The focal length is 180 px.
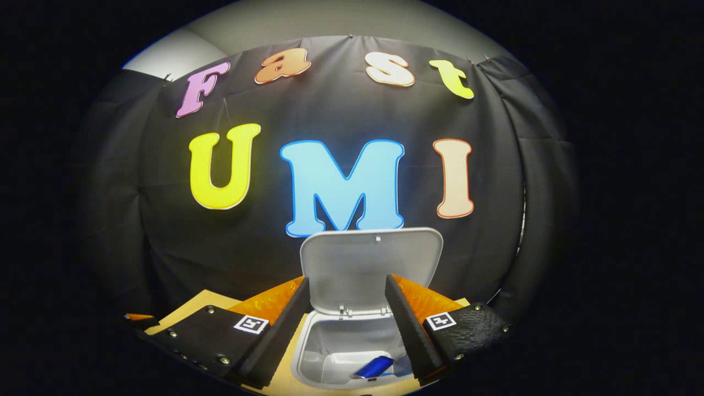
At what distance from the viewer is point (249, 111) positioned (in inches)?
16.53

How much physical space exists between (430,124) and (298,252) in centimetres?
61.6

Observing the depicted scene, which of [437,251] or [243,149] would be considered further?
[243,149]

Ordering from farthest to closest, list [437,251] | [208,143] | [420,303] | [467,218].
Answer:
[467,218] > [208,143] > [437,251] > [420,303]

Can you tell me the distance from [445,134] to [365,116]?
27.6 centimetres

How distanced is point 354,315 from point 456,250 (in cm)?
48.0

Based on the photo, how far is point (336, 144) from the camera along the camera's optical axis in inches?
18.05

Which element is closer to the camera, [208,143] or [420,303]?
[420,303]

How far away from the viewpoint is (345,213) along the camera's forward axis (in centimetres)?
47.4

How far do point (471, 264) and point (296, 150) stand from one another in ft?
2.578

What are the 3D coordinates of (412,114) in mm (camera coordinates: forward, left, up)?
(469, -199, 317)

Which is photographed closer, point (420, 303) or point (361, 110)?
point (420, 303)

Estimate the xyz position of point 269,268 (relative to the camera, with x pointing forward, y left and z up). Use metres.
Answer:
(0.475, 0.254, -0.235)

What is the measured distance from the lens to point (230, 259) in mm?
461

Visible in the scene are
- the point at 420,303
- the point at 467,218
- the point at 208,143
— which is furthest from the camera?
the point at 467,218

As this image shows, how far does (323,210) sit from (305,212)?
49mm

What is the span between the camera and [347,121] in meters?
0.455

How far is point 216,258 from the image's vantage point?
45.7cm

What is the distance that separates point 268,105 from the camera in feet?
1.398

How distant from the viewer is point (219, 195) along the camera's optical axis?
429 millimetres

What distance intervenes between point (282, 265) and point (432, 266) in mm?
433

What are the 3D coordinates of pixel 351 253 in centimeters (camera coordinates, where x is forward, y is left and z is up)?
(19.8, -0.1, -6.9)

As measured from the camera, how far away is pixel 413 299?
99 millimetres
